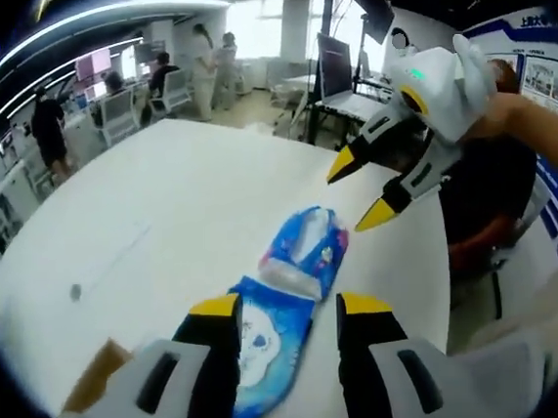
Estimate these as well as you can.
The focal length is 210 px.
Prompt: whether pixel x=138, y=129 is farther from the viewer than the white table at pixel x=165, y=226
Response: Yes.

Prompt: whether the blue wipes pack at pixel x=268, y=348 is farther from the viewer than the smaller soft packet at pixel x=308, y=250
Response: No.

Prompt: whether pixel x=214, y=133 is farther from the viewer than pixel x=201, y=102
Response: No.

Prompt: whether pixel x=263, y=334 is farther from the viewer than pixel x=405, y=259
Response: No.

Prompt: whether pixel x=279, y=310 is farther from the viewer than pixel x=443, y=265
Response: No.

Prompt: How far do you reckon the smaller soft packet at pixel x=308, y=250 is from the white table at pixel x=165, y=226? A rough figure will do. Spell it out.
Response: Twenty-eight centimetres.

